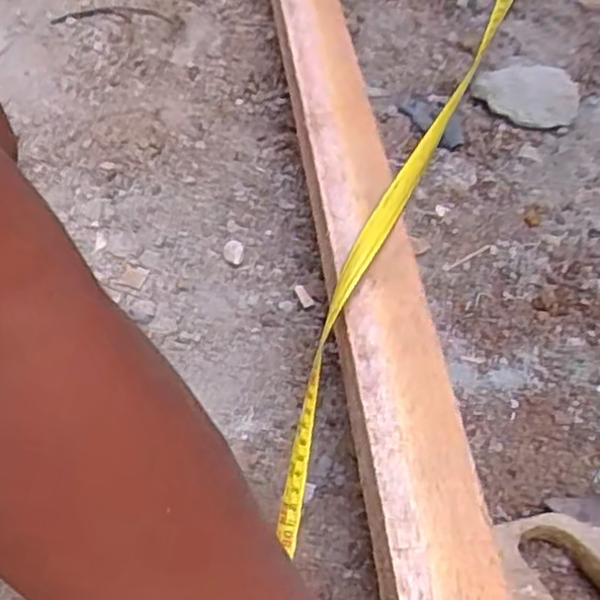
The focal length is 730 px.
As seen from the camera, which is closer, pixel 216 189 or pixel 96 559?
pixel 96 559

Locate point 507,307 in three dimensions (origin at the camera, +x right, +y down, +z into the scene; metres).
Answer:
(0.162, 0.008, 0.593)

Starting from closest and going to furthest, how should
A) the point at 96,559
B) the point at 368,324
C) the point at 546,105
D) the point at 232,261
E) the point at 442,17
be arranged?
the point at 96,559, the point at 368,324, the point at 232,261, the point at 546,105, the point at 442,17

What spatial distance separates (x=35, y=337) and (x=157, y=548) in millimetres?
66

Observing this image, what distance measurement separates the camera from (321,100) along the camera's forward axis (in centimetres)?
61.8

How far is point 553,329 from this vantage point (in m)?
0.58

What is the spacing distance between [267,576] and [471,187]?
53.2 centimetres

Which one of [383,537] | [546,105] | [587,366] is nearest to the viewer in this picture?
[383,537]

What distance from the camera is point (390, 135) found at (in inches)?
28.56

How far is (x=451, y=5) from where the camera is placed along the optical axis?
0.83 m

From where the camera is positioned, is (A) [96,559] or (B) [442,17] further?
(B) [442,17]

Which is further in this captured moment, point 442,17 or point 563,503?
point 442,17

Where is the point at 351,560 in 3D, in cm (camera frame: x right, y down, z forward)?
(3.3, 16.7, 45.4)

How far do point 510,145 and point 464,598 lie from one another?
47.4cm

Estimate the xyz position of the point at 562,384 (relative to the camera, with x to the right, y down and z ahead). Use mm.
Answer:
(188, 62, 542)

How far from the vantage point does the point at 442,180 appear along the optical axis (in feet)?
2.27

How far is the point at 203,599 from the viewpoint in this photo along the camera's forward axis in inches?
7.67

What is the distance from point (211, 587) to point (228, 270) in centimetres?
42.7

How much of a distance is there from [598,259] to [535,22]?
32.8 centimetres

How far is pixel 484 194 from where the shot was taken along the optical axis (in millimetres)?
679

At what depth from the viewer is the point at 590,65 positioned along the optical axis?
2.572ft

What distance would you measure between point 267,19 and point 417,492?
60.5 centimetres

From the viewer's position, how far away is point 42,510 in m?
0.17
